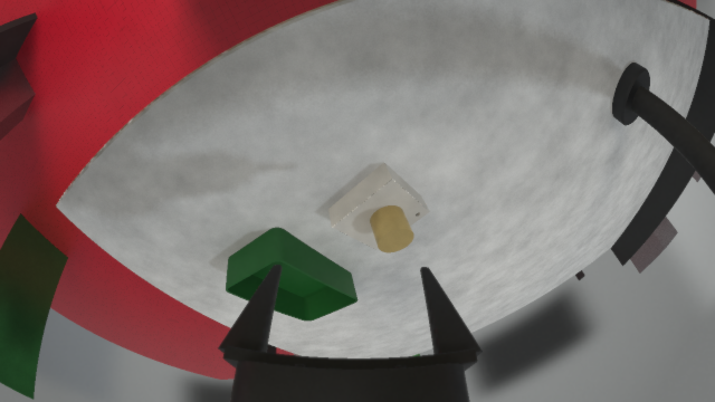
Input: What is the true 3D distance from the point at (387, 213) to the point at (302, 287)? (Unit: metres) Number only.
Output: 0.169
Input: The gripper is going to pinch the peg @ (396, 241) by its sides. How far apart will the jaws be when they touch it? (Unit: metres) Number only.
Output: 0.030
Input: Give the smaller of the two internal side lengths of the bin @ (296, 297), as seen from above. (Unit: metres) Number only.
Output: 0.076
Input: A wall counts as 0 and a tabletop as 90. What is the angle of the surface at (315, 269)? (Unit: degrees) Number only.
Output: 1
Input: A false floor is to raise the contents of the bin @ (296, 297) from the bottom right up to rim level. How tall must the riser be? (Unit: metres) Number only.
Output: 0.033
